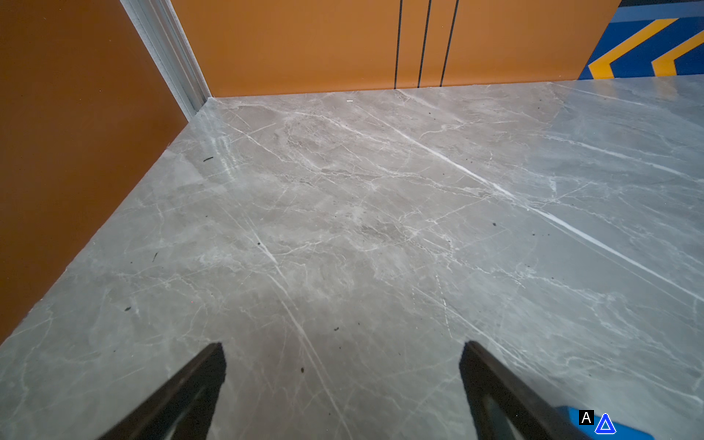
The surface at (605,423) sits 12 cm from the gripper's fingertips.
